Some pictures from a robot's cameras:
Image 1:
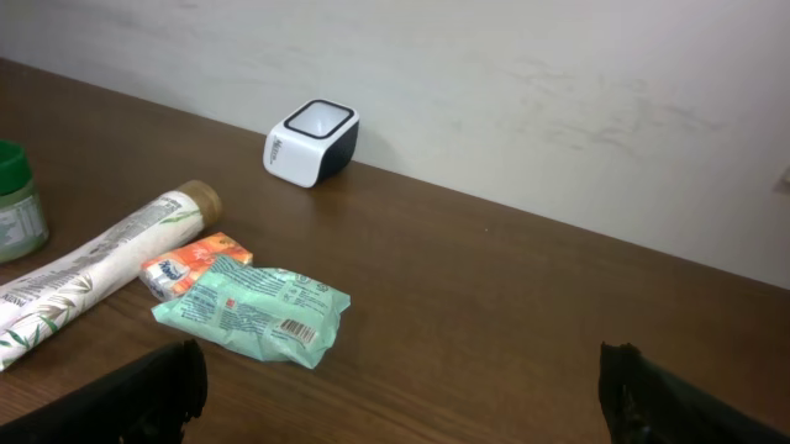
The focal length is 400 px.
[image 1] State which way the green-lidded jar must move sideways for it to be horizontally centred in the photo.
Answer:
right
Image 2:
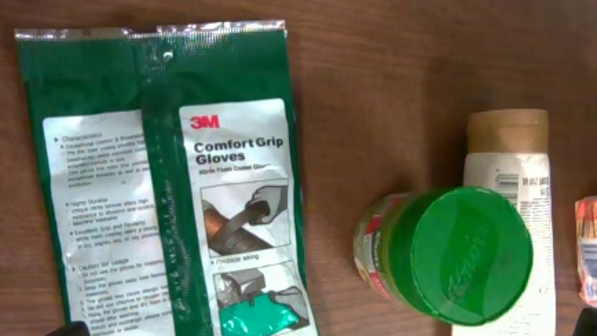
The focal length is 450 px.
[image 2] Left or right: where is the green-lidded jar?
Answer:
right
